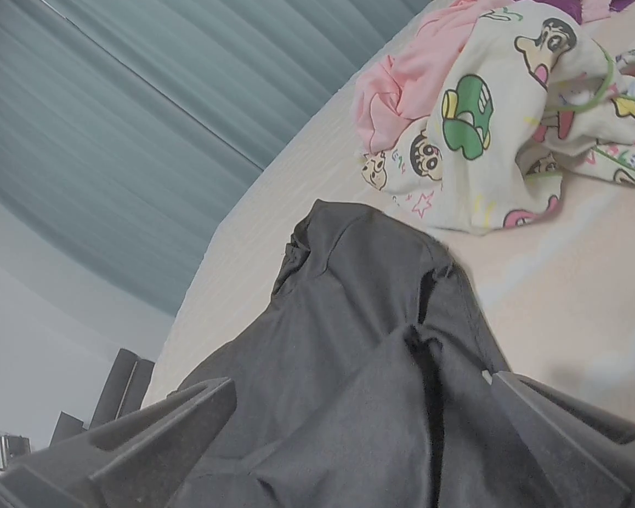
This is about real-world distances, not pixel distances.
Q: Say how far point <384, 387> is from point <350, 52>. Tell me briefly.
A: Close to 155.7 cm.
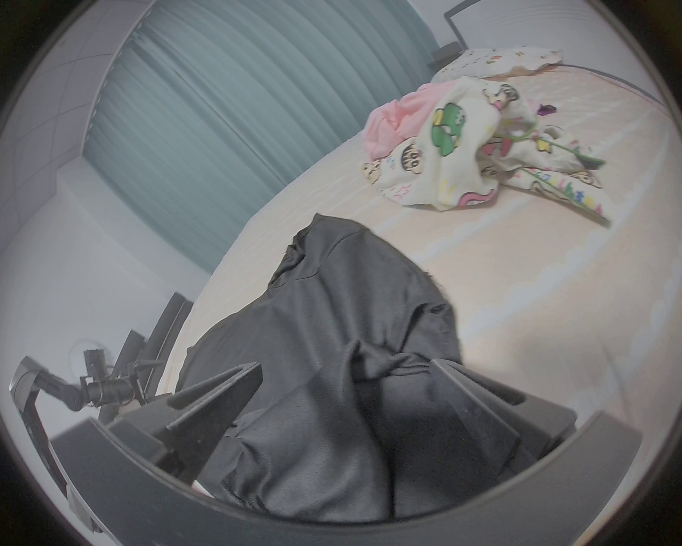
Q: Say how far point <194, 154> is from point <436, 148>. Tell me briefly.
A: Close to 200.7 cm.
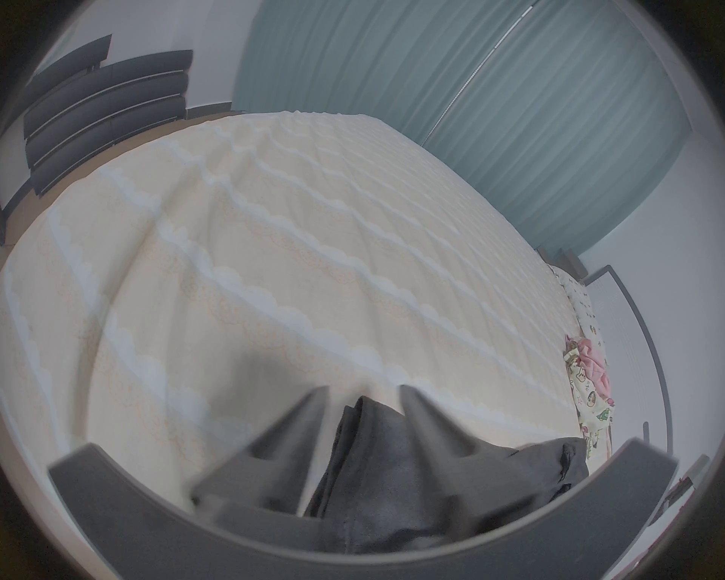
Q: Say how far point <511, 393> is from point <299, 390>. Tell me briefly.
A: Close to 25.7 cm.
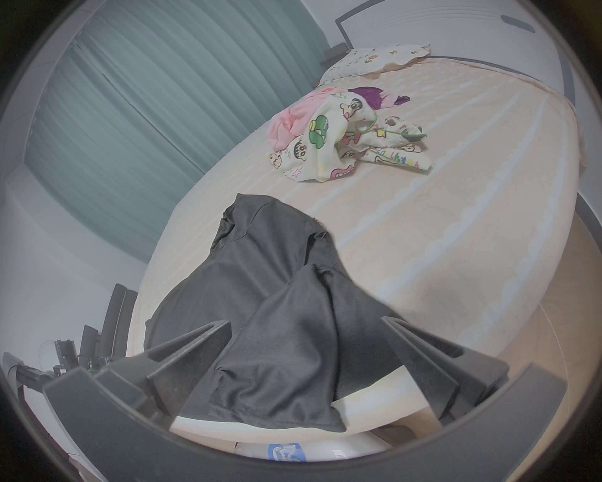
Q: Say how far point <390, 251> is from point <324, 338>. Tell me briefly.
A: Close to 10.4 cm.
